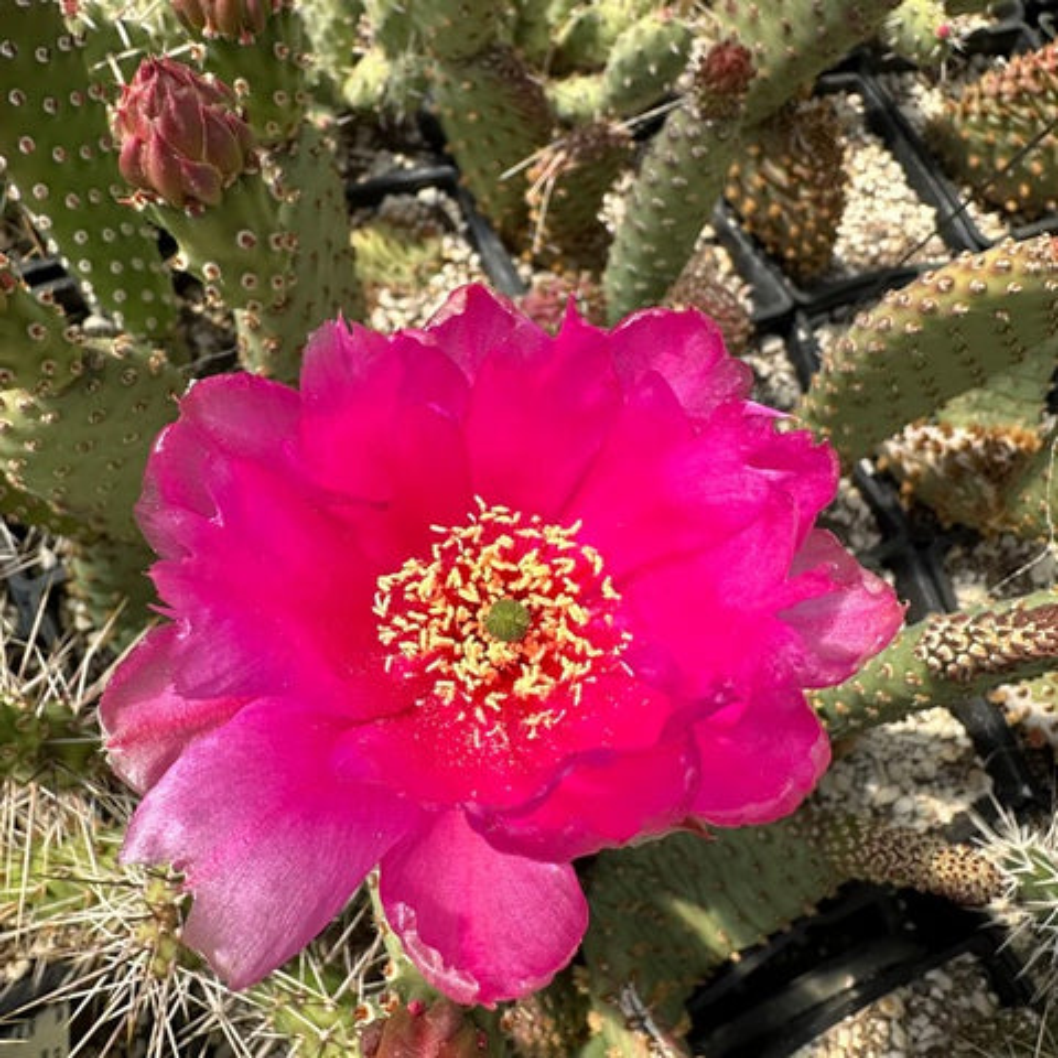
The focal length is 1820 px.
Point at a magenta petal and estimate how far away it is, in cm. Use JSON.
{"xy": [281, 563], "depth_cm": 20.7}
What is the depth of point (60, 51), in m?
0.267
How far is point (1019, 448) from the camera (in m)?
0.336
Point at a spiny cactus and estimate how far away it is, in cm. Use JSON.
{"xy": [677, 181], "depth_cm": 30.1}
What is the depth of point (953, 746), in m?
0.327
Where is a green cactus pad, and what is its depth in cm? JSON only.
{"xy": [276, 252], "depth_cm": 25.2}
